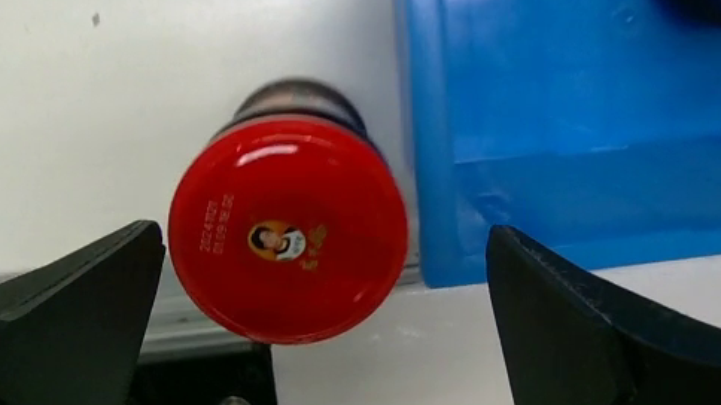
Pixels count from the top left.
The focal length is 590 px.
What is the lateral distance, with direction, from the gripper tips to the blue bin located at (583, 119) (cm)? Round it.

Right 12 cm.

How far is the red-capped jar located at (288, 233) displaced sideways from the gripper fingers (cm)? Round it.

Left 1 cm.

What forward advance puts the fingertips level with the blue bin (cm)? Round it.

12 cm.

